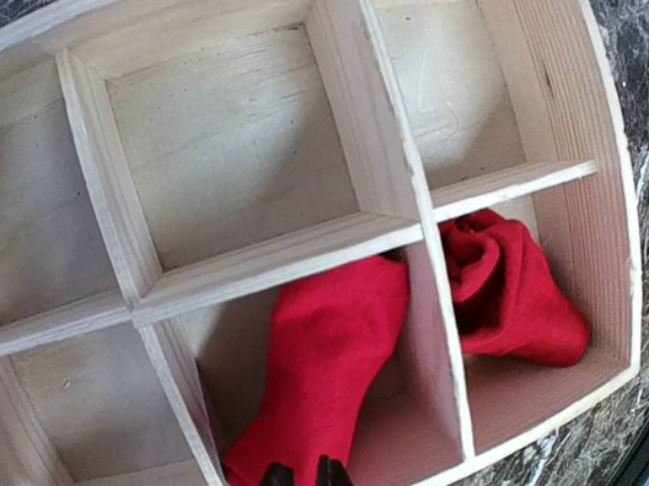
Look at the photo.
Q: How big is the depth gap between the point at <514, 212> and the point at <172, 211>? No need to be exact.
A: 3 centimetres
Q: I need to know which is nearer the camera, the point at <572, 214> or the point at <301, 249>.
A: The point at <301, 249>
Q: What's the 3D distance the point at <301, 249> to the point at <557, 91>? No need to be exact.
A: 11 centimetres
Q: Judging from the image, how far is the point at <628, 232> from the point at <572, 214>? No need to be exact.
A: 3 centimetres
